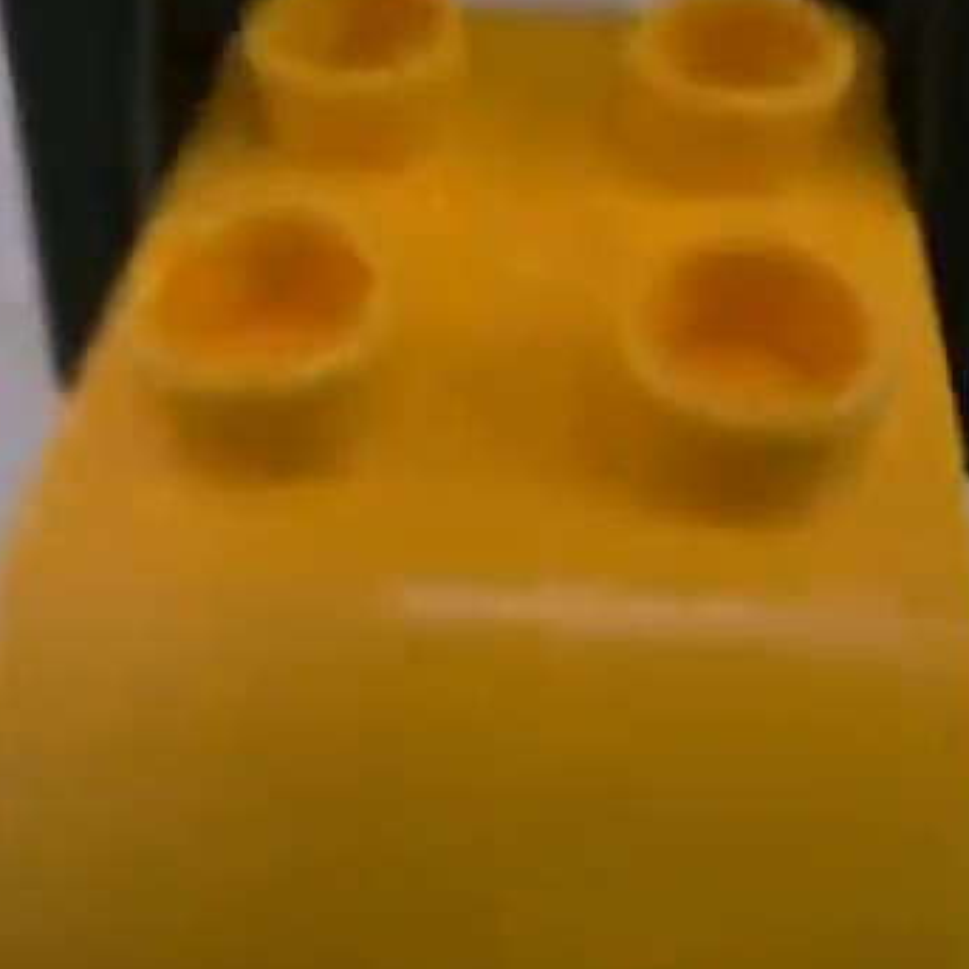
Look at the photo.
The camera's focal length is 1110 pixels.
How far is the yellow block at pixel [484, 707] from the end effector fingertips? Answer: About 2.6in straight-line.
